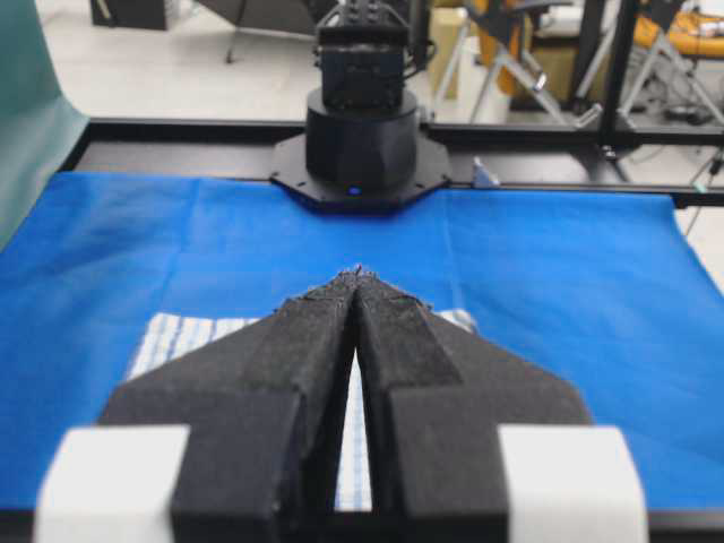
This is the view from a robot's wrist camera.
**Question:** Where in the image can you see any towel?
**Answer:** (181, 337)

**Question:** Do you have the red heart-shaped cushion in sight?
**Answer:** no

